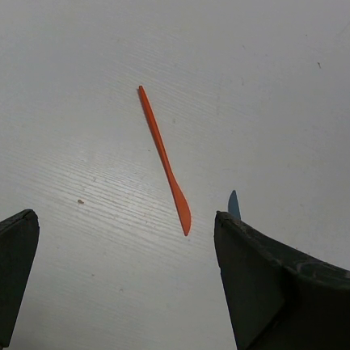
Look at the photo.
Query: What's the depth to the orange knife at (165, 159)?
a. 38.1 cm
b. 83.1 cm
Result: a
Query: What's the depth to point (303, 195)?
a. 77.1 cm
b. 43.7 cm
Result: b
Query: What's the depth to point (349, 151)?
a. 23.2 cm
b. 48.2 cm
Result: b
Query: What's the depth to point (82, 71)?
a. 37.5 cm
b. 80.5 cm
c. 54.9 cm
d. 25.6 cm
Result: a
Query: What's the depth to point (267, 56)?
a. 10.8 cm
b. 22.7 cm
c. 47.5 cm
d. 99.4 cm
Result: c
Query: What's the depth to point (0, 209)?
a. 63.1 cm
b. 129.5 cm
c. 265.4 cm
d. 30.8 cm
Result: d
